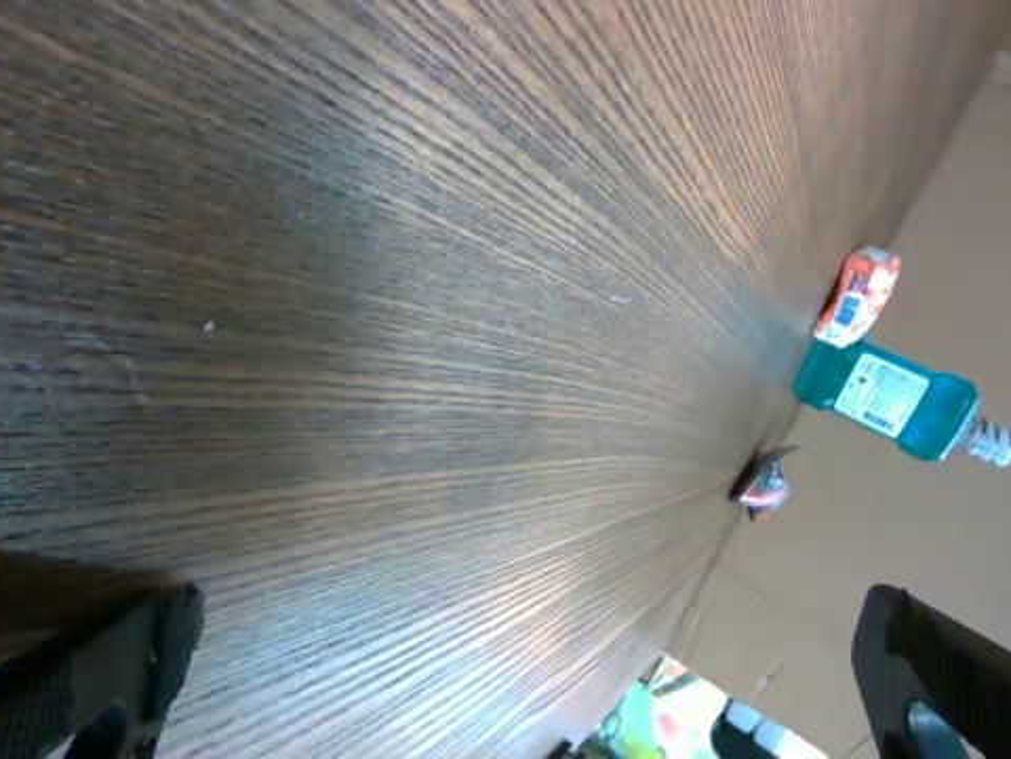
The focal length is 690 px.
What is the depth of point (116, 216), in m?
0.07
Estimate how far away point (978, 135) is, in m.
0.73
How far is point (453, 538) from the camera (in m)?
0.17
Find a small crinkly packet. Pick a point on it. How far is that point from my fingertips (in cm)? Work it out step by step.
Where the fingertips would meet: pixel (508, 622), depth ~ 9.5 cm
Small crinkly packet: pixel (866, 281), depth ~ 49.2 cm
Ahead = object depth - fingertip depth = 49.2 - 9.5 = 39.7 cm
Right of the fingertips ~ 25.5 cm
Down from the fingertips ~ -10.5 cm
Total distance = sqrt(ahead**2 + right**2 + down**2) = sqrt(39.7**2 + 25.5**2 + (-10.5)**2) = 48.3 cm
